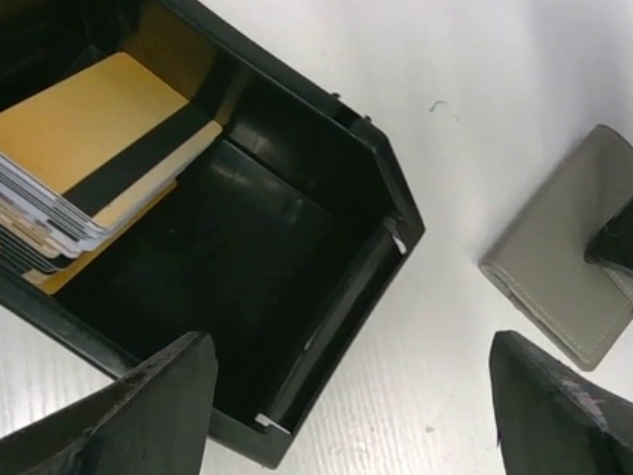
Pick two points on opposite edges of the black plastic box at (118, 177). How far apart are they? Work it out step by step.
True size ≈ 11.9 cm
Edge pixels: (26, 319), (220, 22)
Size in pixels = √((220 - 26)² + (319 - 22)²) = 355 px
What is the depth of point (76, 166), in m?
0.224
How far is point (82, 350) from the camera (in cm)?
19.5
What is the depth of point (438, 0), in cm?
33.9
